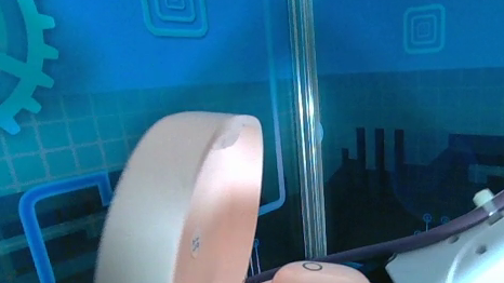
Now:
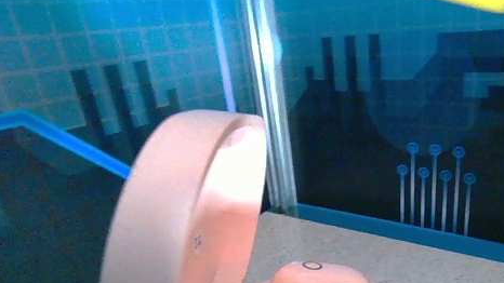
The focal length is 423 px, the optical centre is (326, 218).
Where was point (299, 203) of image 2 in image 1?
[328, 256]
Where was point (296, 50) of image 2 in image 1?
[335, 135]
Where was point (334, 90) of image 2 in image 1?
[365, 168]
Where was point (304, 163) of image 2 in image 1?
[335, 223]
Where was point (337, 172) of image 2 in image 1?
[364, 232]
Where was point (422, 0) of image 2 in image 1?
[437, 109]
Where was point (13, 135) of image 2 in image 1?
hidden
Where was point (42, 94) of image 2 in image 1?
hidden
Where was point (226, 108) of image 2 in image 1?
[277, 178]
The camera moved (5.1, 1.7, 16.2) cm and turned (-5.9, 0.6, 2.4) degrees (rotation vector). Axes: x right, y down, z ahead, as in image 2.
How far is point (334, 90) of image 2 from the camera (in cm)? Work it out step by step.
Same point in image 1: (365, 168)
Lens distortion: small
With the camera's turn undone = (365, 168) rotated by (5.9, -0.6, -2.4) degrees = (358, 122)
Disparity in y = 122 - 90 = 32 px
Pixels from centre = 122 - 218 = -96 px
Depth = (focal length × move down - pixels from centre × move ahead) / disparity = (423 × 1.7 - (-96) × 16.2) / 32 = (719.1 - (-1555.2)) / 32 = 2274.3 / 32 = 71.1 cm
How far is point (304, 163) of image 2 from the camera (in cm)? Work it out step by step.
Same point in image 1: (335, 223)
Lens distortion: small
With the camera's turn undone = (335, 223) rotated by (5.9, -0.6, -2.4) degrees = (330, 179)
Disparity in x = 330 - 304 = 26 px
Pixels from centre = 330 - 326 = 4 px
Depth = (focal length × move right - pixels from centre × move ahead) / disparity = (423 × 5.1 - 4 × 16.2) / 26 = (2157.3 - 64.8) / 26 = 2092.5 / 26 = 80.5 cm
